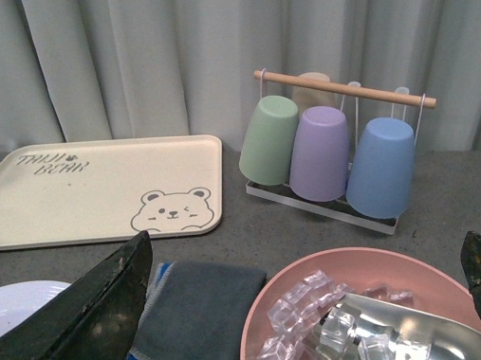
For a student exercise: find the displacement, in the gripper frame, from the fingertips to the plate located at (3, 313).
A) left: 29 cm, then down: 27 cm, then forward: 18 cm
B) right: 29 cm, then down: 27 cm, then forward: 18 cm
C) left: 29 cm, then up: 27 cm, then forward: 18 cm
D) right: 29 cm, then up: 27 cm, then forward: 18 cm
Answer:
A)
